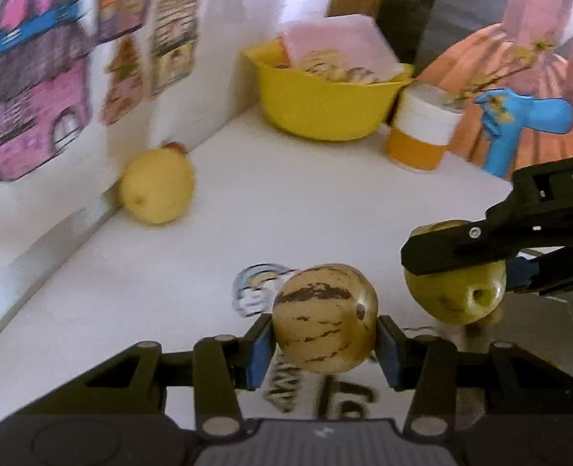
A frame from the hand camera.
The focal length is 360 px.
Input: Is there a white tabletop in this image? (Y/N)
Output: Y
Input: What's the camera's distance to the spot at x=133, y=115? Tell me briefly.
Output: Along the camera's viewing axis, the spot at x=133, y=115 is 230 mm out.
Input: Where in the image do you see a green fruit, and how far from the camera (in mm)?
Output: x=457, y=295, 143 mm
